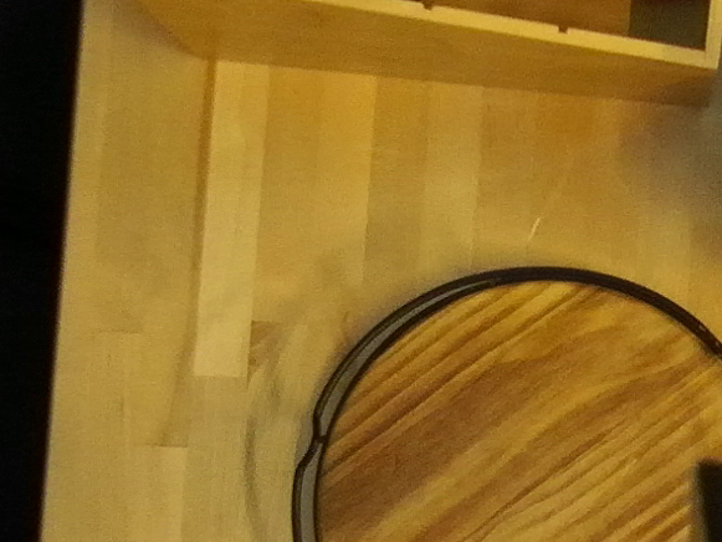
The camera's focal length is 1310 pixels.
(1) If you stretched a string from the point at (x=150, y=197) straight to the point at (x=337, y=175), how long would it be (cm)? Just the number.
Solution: 9.8
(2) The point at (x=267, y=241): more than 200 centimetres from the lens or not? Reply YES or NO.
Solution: NO
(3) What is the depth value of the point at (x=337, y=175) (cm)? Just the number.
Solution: 70.1
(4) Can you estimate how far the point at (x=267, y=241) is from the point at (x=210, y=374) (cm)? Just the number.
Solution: 7.5
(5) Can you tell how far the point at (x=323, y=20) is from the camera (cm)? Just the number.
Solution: 63.0
